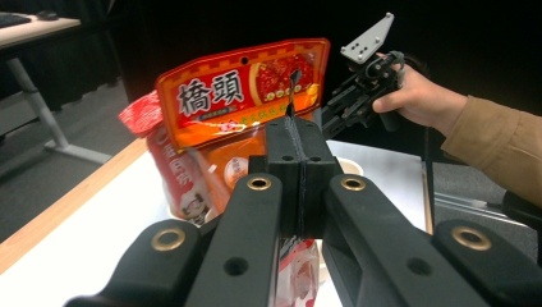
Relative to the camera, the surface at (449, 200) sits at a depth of 1.32 meters.
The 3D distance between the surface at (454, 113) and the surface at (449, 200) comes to 1.15 meters.
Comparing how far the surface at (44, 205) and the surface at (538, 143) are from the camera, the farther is the surface at (44, 205).
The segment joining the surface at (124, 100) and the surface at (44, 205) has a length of 1.08 meters.
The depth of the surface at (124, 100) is 2.18 meters.
